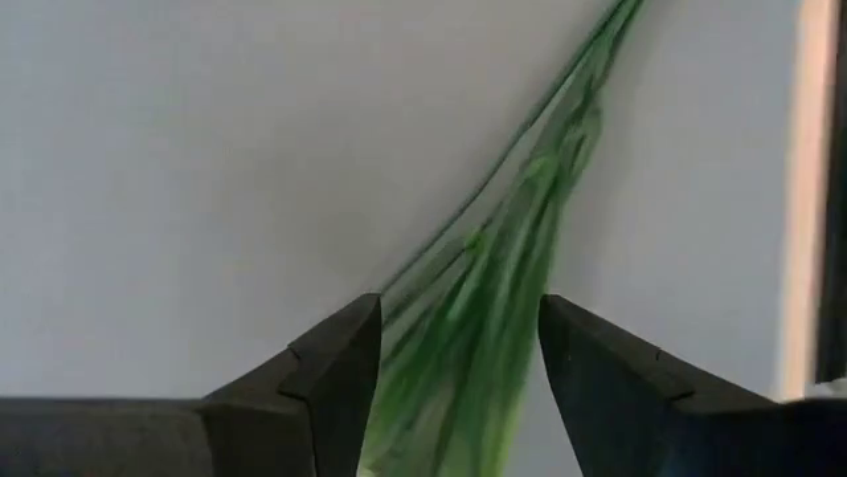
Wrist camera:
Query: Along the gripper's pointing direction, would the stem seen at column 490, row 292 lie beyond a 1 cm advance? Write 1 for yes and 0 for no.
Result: 1
